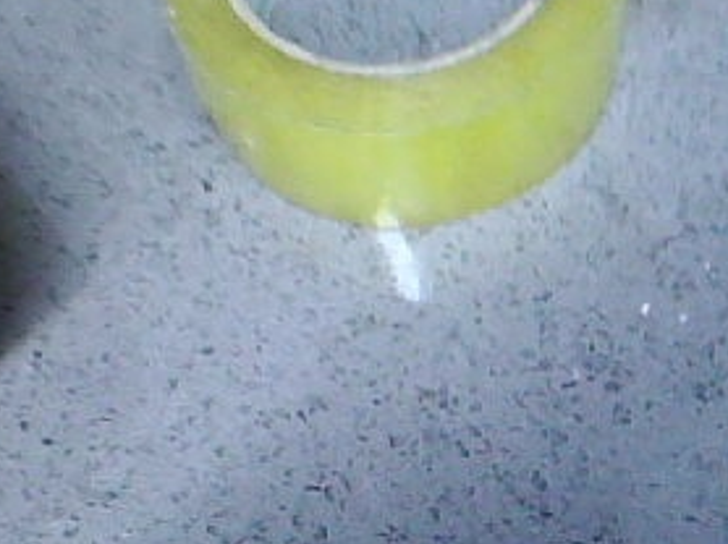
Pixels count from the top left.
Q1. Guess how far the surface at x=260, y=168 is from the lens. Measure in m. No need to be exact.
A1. Around 0.31 meters

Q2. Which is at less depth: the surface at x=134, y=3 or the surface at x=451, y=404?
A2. The surface at x=451, y=404

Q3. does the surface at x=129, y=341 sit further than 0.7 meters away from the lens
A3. No

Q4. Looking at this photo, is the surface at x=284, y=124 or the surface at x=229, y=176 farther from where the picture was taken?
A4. The surface at x=229, y=176

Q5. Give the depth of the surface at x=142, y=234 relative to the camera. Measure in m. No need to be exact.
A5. Around 0.32 meters

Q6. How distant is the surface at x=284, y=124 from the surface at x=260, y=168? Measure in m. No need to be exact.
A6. Around 0.03 meters

